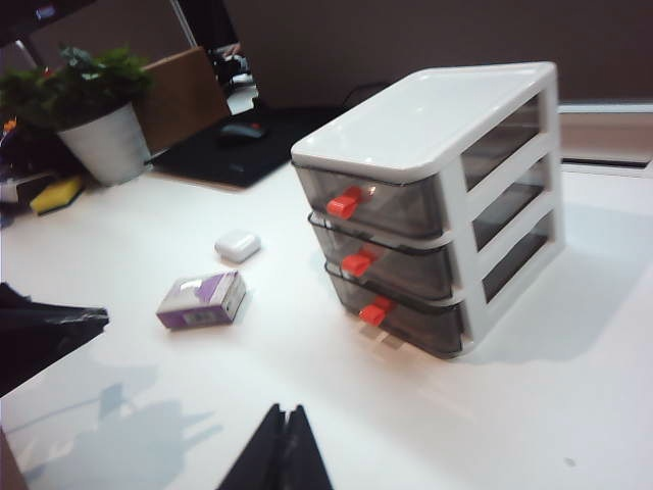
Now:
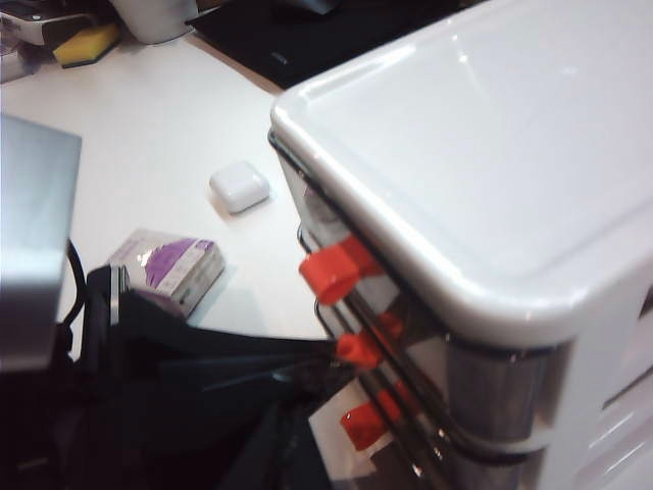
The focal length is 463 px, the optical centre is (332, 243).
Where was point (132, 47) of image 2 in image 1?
[98, 189]
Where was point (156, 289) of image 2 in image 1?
[209, 303]
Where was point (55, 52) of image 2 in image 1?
[31, 204]
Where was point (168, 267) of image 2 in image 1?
[213, 290]
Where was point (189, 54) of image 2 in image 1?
[153, 184]
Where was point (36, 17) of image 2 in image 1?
[9, 181]
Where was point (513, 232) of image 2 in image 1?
[412, 149]
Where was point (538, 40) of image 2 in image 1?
[405, 100]
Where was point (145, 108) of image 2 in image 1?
[133, 224]
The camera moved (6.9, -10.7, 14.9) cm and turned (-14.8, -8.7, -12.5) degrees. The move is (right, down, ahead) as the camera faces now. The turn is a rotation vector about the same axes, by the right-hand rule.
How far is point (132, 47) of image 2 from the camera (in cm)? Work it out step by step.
In image 1: (98, 189)
Lens distortion: small
With the camera's turn undone = (98, 189) rotated by (14.8, 8.7, 12.5) degrees = (196, 25)
Disparity in x = 196 − 132 = 64 px
Pixels from centre = 196 − 332 = -136 px
Depth = (focal length × move right − pixels from centre × move ahead) / disparity = (463 × 6.9 − (-136) × 14.9) / 64 = (3194.7 − (-2026.4)) / 64 = 5221.1 / 64 = 81.6 cm
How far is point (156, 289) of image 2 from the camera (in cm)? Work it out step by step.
In image 1: (209, 303)
Lens distortion: small
With the camera's turn undone = (209, 303) rotated by (14.8, 8.7, 12.5) degrees = (284, 163)
Disparity in x = 284 − 156 = 128 px
Pixels from centre = 284 − 332 = -48 px
Depth = (focal length × move right − pixels from centre × move ahead) / disparity = (463 × 6.9 − (-48) × 14.9) / 128 = (3194.7 − (-715.2)) / 128 = 3909.9 / 128 = 30.5 cm
